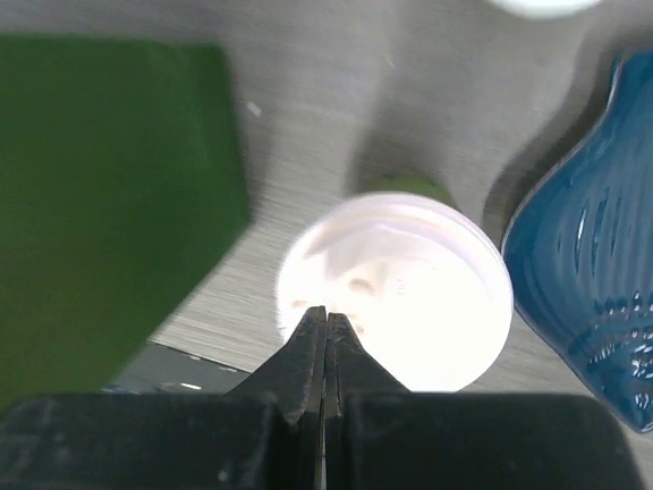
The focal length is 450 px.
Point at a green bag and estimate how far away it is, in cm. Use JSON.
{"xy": [109, 203], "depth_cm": 15.9}
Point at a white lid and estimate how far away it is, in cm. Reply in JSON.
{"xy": [396, 261], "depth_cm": 15.2}
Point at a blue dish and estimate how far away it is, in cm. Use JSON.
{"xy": [600, 238], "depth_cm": 24.7}
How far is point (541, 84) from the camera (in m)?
0.23
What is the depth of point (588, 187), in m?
0.24
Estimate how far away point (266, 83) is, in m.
0.26
